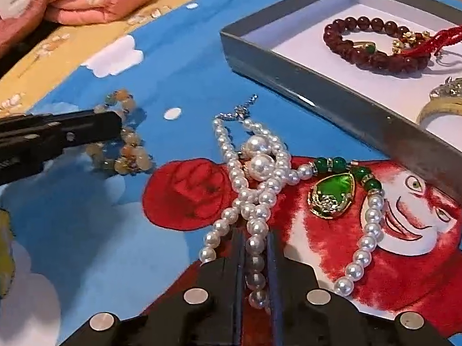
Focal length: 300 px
The z-distance from the camera to the green pendant located at column 330, row 196 is 13.8 centimetres.
Edge to edge, the green pendant located at column 330, row 196 spans 2.3 centimetres.
